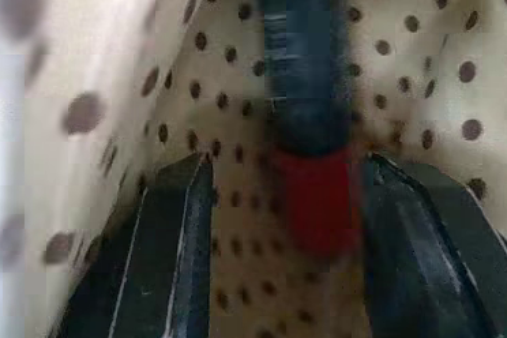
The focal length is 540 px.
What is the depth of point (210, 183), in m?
0.09
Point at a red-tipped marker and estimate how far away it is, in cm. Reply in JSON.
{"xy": [301, 23], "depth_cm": 9.8}
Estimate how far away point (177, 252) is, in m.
0.07
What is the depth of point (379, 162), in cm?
9.1
